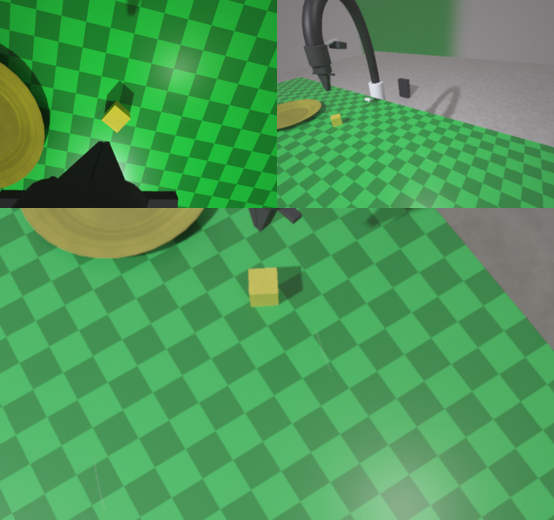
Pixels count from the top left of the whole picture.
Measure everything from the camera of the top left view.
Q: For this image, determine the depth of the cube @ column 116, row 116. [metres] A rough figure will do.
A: about 0.25 m
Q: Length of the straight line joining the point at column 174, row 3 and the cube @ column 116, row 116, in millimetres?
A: about 199 mm
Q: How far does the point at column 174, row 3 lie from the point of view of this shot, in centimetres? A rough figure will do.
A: about 25 cm
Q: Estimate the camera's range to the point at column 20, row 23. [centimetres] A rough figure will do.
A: about 23 cm
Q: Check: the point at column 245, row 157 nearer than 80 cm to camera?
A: yes
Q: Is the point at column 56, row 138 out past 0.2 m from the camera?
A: yes
